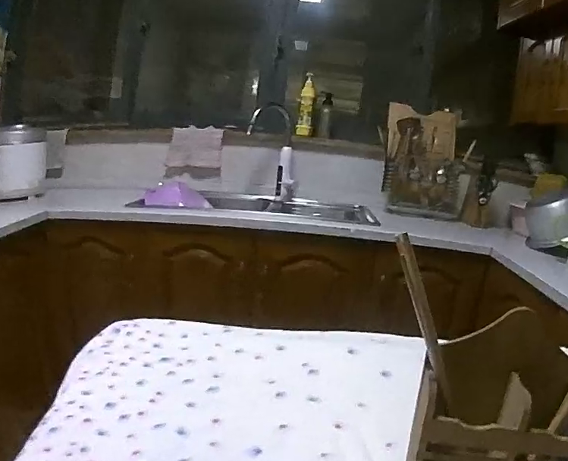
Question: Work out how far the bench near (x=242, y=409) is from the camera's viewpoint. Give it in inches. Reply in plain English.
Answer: From where the picture was taken, the bench near (x=242, y=409) is about 19 in away.

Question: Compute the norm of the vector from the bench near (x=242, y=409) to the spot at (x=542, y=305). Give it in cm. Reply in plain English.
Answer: From the bench near (x=242, y=409) to the spot at (x=542, y=305) it is 83 cm.

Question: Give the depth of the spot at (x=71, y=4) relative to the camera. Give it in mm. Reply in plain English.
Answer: Along the camera's viewing axis, the spot at (x=71, y=4) is 1967 mm out.

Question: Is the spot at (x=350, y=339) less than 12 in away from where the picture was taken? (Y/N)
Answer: N

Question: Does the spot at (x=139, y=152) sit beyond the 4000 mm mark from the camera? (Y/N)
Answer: N

